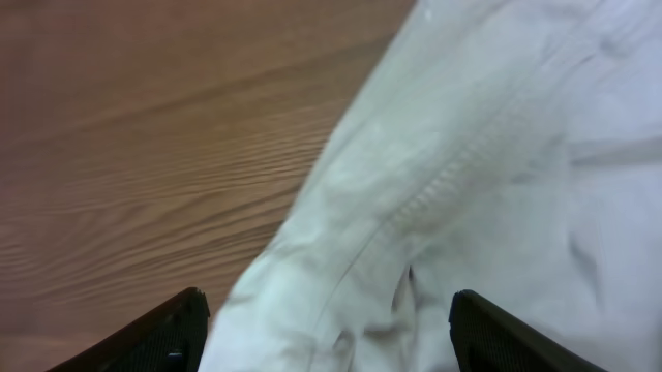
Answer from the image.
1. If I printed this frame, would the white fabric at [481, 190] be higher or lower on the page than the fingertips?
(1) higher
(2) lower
(1) higher
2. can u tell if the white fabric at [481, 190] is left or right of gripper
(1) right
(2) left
(1) right
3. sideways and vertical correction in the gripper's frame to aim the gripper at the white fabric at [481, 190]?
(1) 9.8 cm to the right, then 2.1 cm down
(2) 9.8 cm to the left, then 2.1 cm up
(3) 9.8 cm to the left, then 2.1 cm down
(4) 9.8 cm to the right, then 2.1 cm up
(1) 9.8 cm to the right, then 2.1 cm down
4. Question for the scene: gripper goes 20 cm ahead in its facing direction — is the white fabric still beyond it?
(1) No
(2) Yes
(1) No
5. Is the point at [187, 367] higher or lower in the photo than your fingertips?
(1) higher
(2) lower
(2) lower
